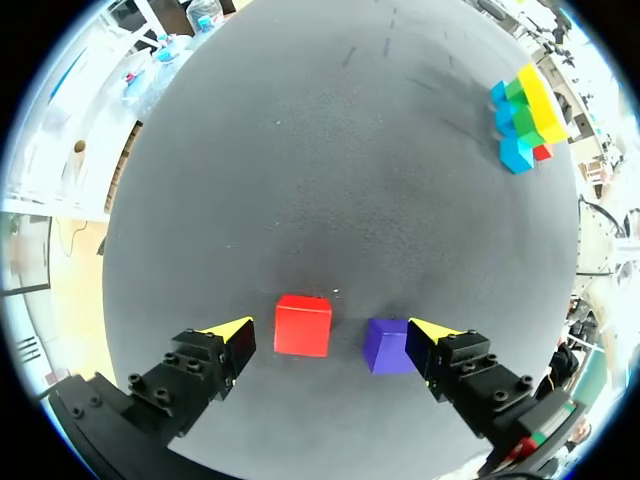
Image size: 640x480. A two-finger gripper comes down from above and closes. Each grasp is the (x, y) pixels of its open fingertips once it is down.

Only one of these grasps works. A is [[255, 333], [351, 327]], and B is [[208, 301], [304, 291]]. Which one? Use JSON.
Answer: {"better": "A", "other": "finger_hits_object"}

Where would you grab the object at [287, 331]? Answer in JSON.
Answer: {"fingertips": [[263, 314], [343, 323]]}

